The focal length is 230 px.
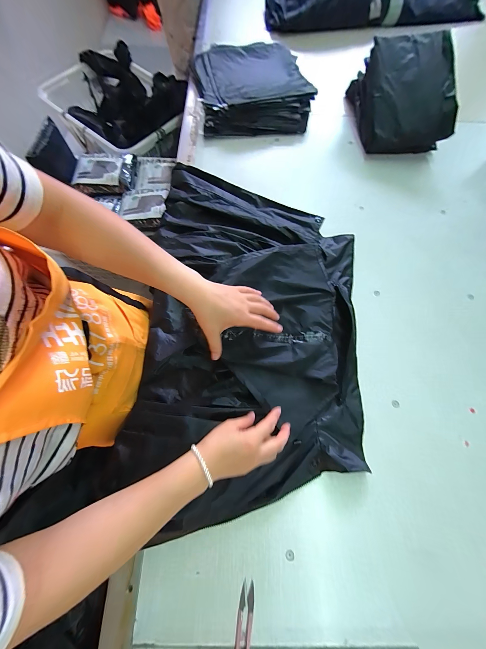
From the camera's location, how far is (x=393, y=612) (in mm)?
350

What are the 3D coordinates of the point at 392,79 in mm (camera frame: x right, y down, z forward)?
(402, -657, 604)

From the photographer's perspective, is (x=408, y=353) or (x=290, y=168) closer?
(x=408, y=353)

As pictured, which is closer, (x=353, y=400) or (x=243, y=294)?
(x=243, y=294)

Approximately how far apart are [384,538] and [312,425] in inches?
8.19

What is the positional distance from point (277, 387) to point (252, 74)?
95.8cm

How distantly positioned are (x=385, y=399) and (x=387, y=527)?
0.694ft

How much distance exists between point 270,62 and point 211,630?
136.4 centimetres

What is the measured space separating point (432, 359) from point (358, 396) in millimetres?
201

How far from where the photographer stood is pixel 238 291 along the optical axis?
0.372 meters

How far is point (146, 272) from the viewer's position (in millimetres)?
310

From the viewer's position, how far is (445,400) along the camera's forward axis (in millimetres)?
460

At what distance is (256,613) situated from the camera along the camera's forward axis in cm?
34.6

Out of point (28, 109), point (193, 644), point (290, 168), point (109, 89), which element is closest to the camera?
point (193, 644)

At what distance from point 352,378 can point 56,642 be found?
32.79 inches

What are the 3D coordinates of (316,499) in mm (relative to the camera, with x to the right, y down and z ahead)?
(130, 310, 400)

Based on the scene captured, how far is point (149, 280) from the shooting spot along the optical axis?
1.053ft

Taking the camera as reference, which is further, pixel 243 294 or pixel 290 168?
pixel 290 168

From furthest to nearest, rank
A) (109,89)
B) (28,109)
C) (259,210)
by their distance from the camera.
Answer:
(109,89) → (28,109) → (259,210)

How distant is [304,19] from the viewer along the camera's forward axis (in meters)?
0.791

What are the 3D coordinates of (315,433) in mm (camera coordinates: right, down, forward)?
(134, 201, 417)

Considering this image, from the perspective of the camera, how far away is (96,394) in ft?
1.145

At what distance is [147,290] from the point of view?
0.759m
